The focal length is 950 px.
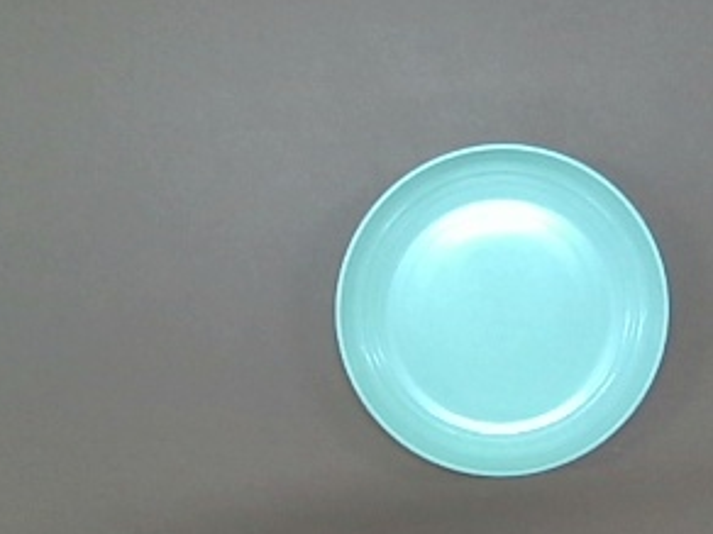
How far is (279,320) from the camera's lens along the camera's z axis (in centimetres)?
59.4

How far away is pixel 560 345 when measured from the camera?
0.572 metres

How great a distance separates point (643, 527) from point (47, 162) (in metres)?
0.435

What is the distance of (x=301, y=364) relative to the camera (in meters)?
0.592

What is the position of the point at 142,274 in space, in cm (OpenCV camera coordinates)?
(-13.1, 0.6, 60.1)

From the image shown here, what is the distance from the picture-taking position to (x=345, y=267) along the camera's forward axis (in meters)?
0.564

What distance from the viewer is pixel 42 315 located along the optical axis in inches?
23.85

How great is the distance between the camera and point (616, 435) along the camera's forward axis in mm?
576

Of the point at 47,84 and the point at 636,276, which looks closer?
the point at 636,276

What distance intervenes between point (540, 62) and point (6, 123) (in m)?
0.327

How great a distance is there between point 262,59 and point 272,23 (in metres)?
0.022

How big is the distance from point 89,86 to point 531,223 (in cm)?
28.1

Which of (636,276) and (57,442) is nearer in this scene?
(636,276)

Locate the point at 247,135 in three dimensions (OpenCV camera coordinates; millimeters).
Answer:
(-65, -79, 596)

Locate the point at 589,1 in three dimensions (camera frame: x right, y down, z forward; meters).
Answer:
(0.141, -0.159, 0.580)

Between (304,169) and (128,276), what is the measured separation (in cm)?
12.8

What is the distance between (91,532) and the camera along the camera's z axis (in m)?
0.603

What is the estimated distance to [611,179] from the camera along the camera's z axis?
57.8cm

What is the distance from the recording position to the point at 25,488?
0.606m

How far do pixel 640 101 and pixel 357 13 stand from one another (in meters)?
0.179
